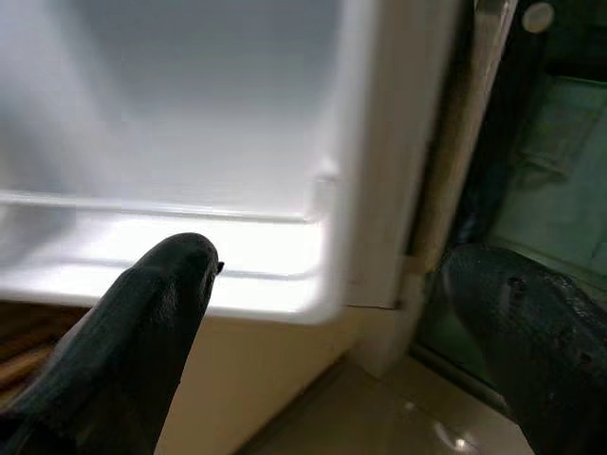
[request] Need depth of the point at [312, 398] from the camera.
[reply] 87.8 centimeters
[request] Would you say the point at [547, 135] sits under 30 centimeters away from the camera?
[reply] no
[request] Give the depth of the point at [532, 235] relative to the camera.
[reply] 86.9 centimeters
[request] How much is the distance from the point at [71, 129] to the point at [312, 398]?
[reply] 81.0 centimeters
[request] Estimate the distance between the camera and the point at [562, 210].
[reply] 84.5 centimeters
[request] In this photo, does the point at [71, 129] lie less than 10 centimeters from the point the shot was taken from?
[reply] no
